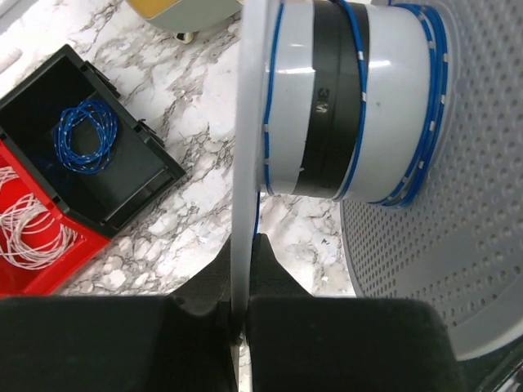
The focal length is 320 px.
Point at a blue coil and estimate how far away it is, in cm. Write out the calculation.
Position in the image: (95, 110)
Endpoints: (74, 170), (93, 100)
Apparent size = √((93 − 74)² + (170 − 100)²) = 73 px
Actual size ≈ 9.4 cm
Depth = focal length × actual size / apparent size = 320 × 9.4 / 73 = 41.2 cm
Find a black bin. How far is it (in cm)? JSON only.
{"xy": [102, 200], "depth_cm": 40.5}
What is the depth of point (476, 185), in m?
0.087
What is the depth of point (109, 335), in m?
0.031
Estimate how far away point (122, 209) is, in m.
0.367
